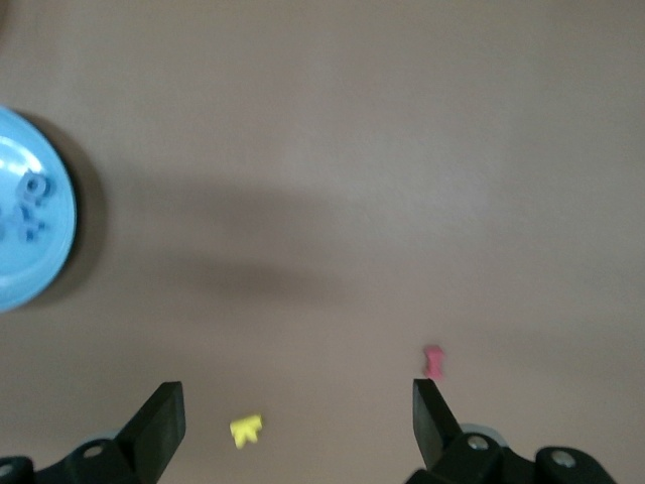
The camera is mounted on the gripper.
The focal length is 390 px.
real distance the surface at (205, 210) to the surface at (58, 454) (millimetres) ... 310
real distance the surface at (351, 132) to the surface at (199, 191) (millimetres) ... 159
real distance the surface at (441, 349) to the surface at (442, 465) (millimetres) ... 326
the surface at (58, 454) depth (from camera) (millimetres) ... 416
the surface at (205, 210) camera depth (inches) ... 15.1
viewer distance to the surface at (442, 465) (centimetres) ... 9.4
